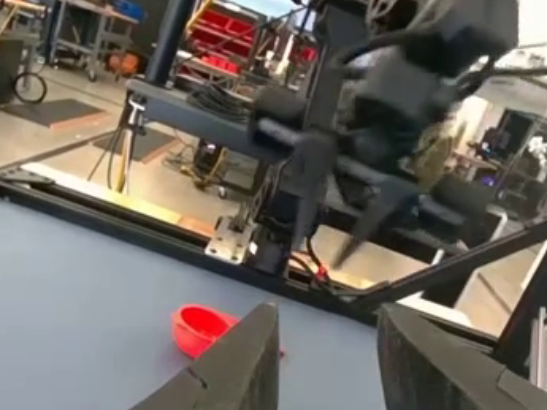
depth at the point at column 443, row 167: 38 centimetres
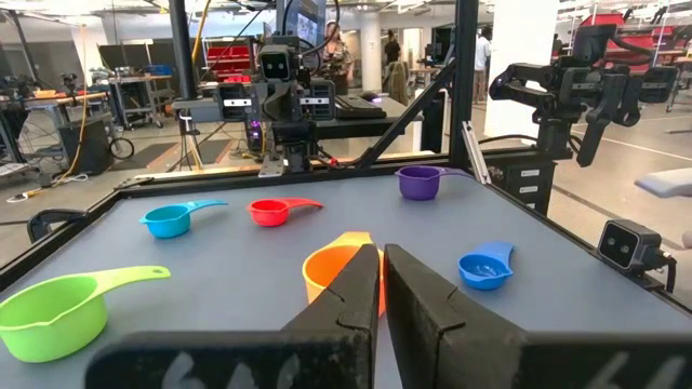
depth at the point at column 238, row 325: 34 centimetres
